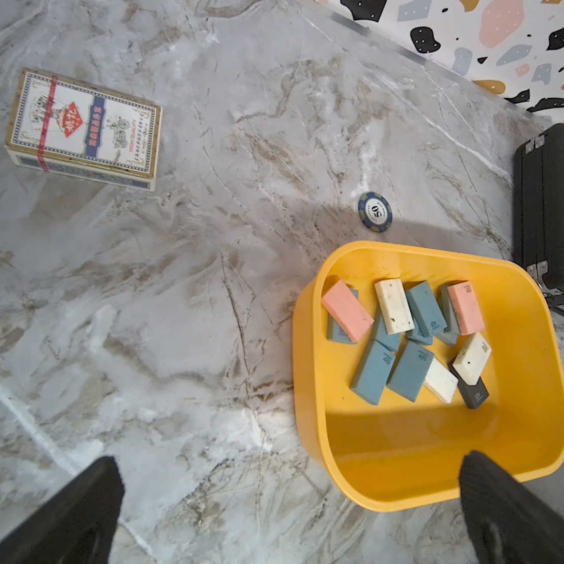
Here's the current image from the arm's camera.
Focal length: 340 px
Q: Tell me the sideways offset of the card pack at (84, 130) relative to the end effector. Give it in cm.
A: 14.1 cm to the left
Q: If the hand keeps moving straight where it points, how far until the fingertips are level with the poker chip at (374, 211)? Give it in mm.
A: 269 mm
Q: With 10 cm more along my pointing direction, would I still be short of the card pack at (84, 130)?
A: Yep
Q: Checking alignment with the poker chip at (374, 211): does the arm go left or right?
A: Right
